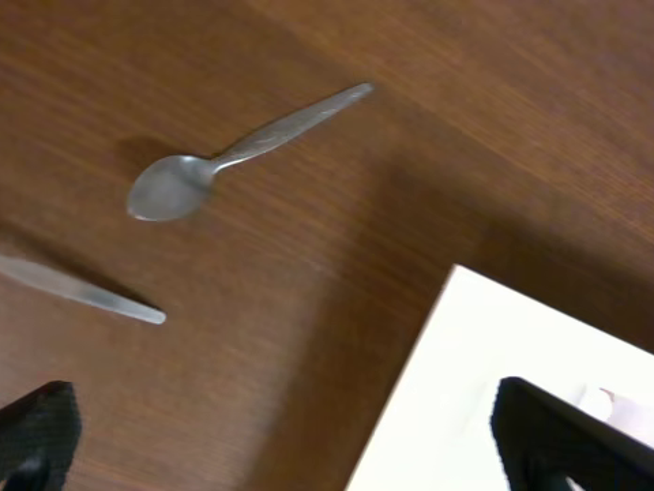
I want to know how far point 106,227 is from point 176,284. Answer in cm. 4.5 centimeters
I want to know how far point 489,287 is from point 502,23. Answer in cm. 14.0 centimeters
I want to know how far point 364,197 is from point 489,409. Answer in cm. 14.3 centimeters
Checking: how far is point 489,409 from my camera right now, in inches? 10.3 inches
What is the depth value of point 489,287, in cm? 20.2 centimeters
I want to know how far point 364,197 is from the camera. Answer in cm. 23.5 centimeters
